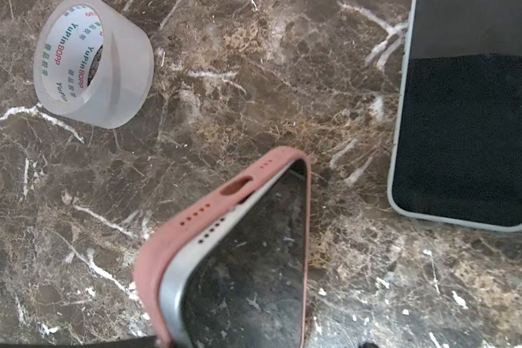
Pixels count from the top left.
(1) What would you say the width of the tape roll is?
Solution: Roughly 105 mm
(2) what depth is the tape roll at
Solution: Roughly 294 mm
